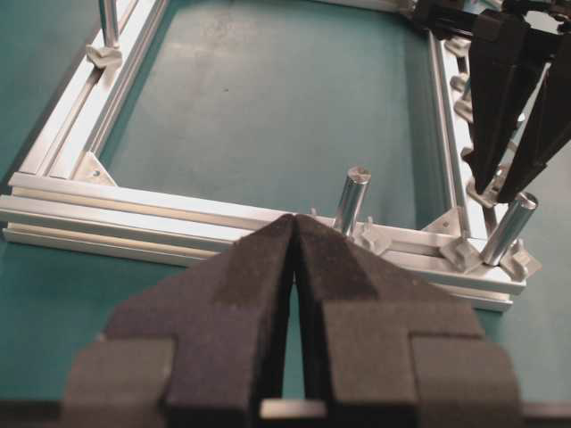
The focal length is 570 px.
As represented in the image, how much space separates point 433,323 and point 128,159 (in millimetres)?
347

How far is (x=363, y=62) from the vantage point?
506 millimetres

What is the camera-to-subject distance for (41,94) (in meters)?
0.431

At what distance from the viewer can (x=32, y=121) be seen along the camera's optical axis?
0.411m

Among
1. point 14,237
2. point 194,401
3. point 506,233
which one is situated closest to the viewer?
point 194,401

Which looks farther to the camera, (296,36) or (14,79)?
(296,36)

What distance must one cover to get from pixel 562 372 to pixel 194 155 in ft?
0.891

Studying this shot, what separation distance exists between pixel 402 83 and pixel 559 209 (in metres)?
0.167

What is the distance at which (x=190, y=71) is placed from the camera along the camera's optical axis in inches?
18.52

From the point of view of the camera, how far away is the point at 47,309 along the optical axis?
1.029 feet

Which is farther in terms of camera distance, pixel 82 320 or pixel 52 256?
pixel 52 256

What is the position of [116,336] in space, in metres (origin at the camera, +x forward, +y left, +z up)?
(0.075, 0.021, -0.017)

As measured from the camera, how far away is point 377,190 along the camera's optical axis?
15.87 inches

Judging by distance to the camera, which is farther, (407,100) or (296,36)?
(296,36)

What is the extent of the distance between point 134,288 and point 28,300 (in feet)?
0.189

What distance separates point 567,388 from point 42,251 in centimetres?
31.5

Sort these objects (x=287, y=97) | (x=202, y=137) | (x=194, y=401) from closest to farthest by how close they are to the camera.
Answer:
1. (x=194, y=401)
2. (x=202, y=137)
3. (x=287, y=97)

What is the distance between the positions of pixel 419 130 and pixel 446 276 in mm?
164

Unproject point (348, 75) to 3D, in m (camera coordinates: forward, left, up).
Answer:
(0.491, -0.063, 0.117)

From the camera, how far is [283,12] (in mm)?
546

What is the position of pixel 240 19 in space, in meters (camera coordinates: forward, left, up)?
(0.531, 0.033, 0.179)

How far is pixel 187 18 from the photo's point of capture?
522mm

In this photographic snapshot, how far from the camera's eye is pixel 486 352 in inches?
2.81
